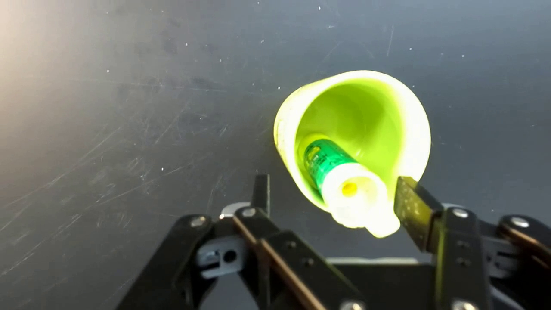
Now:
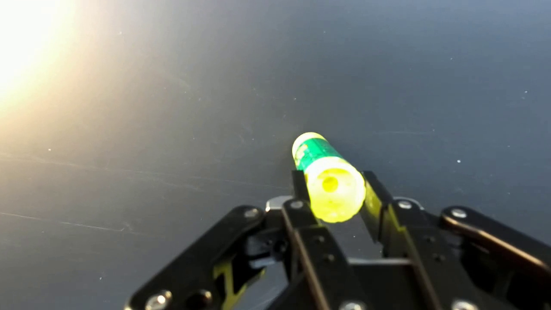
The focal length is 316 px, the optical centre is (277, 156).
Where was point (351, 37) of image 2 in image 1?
out of view
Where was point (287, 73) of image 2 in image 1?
out of view
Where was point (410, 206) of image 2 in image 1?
on the gripper
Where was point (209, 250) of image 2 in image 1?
on the gripper
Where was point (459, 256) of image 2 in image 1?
on the gripper
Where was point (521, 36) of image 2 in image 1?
out of view
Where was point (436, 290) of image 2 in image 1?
on the gripper
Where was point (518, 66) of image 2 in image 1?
out of view
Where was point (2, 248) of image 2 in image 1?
out of view
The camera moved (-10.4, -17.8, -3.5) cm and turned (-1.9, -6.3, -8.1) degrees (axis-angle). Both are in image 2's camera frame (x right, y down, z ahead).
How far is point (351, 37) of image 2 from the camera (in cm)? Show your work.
Match in image 1: out of view, so can't triangulate
Depth by eye ≈ 25.6 cm
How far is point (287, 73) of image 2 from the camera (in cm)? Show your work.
Match in image 1: out of view, so can't triangulate
Depth by eye ≈ 26.3 cm
